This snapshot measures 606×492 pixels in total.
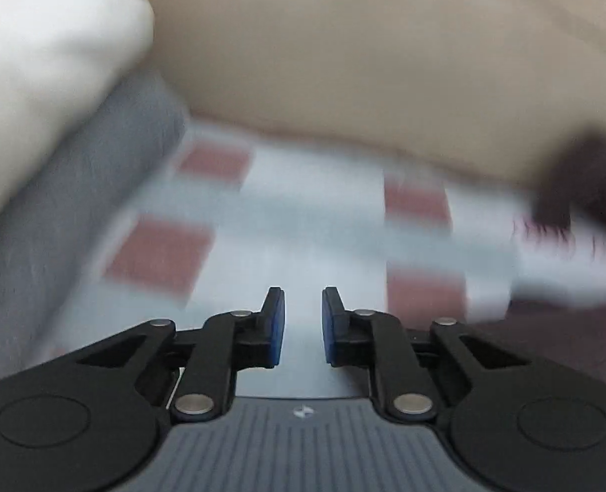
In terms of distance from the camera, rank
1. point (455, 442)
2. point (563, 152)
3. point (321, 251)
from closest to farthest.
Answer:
point (455, 442), point (321, 251), point (563, 152)

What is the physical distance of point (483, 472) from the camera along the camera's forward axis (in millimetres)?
45

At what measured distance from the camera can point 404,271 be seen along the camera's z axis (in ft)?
0.999

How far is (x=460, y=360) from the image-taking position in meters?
0.077

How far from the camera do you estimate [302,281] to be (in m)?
0.276

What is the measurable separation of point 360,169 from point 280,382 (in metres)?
0.274

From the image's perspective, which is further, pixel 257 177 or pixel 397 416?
pixel 257 177

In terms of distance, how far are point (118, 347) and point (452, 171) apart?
0.459 metres

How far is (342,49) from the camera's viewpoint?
0.364 m

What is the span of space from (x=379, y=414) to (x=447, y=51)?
40.5 cm

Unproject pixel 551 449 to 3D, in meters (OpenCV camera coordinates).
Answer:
(0.042, 0.035, 0.046)

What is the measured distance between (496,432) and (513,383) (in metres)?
0.016

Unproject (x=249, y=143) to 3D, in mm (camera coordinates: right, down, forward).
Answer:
(-61, -118, 414)

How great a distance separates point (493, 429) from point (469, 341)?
0.039 m

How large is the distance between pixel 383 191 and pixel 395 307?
15.6 centimetres

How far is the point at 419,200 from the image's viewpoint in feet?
1.280

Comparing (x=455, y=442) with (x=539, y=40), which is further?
(x=539, y=40)

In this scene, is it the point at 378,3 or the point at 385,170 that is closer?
the point at 378,3

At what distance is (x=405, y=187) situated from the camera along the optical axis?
0.403 m

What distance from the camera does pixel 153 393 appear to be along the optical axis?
7.6 cm

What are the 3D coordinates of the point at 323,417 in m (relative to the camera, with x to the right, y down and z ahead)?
(0.004, 0.031, 0.062)

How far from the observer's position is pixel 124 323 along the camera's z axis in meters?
0.217

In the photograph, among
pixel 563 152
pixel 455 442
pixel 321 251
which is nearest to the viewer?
pixel 455 442
